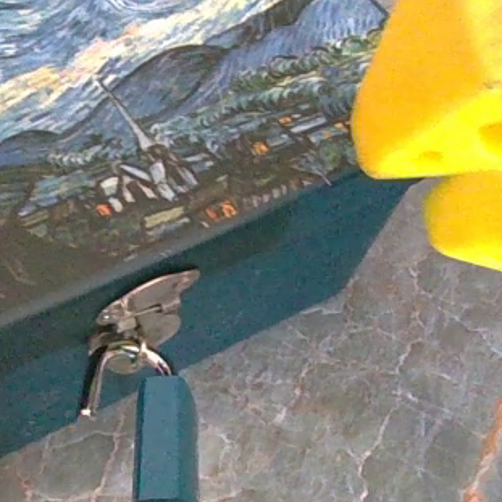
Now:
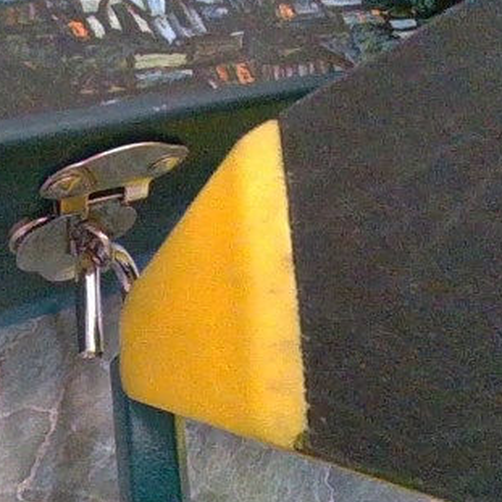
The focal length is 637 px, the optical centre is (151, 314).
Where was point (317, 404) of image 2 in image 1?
moved
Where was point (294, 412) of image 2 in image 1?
moved
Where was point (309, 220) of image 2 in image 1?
moved
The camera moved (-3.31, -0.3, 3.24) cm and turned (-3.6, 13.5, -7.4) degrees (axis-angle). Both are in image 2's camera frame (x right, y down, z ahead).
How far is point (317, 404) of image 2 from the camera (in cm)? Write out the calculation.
Match in image 1: it moved, so can't triangulate
Depth: about 5.9 cm
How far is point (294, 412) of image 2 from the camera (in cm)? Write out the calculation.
Match in image 1: it moved, so can't triangulate
Depth: about 6.0 cm
